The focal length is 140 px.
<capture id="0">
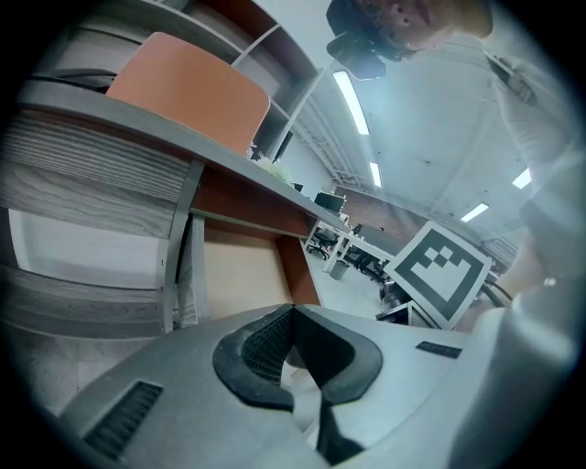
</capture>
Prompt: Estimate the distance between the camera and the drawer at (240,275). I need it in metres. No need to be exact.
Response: 0.2 meters

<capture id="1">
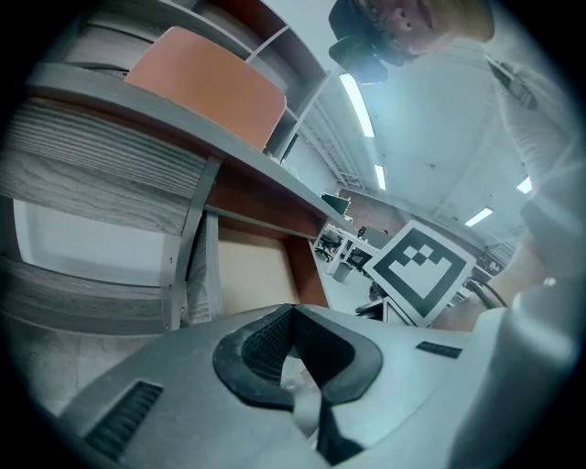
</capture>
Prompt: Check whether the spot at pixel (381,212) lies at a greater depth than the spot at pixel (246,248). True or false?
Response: true

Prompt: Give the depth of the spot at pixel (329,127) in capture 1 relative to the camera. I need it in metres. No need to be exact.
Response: 2.5 meters

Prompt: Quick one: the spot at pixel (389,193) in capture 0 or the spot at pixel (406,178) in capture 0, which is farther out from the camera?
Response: the spot at pixel (389,193) in capture 0

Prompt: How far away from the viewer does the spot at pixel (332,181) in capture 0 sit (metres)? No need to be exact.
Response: 5.2 meters

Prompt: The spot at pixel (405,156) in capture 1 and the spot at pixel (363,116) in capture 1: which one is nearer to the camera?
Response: the spot at pixel (363,116) in capture 1

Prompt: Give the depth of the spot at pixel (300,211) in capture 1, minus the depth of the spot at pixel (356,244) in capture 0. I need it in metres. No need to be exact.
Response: -1.8 meters

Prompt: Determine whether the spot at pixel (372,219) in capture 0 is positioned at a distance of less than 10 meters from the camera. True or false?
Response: true

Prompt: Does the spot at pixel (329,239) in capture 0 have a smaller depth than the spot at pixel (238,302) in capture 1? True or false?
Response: false

